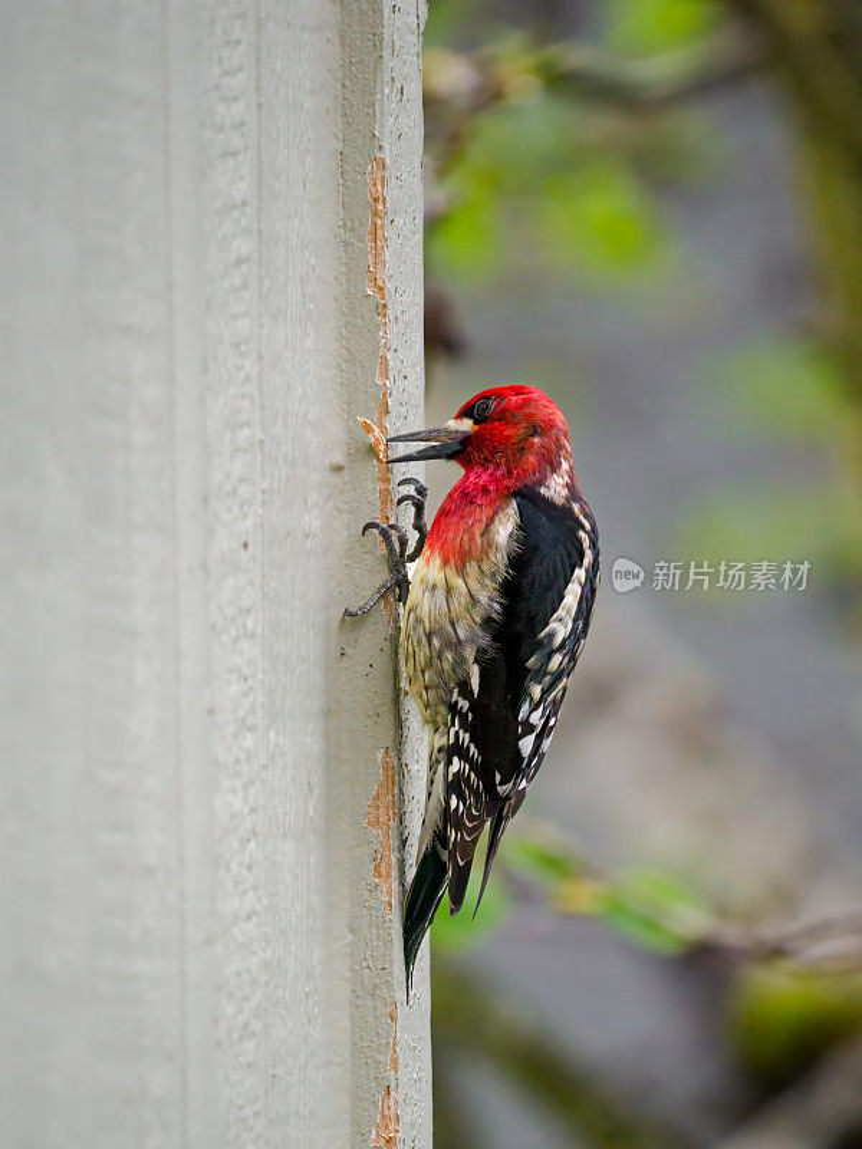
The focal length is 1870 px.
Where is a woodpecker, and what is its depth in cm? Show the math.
Pixel: (487, 626)
Edges: (410, 980), (517, 385)
Apparent span = sqrt((517 - 410)^2 + (980 - 385)^2) = 605 px
Real span ≈ 19.5 cm
Depth = focal length * real span / apparent span = 1870 * 19.5 / 605 = 60.3 cm
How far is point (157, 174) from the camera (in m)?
0.419
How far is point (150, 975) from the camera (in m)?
0.417
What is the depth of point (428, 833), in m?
0.566
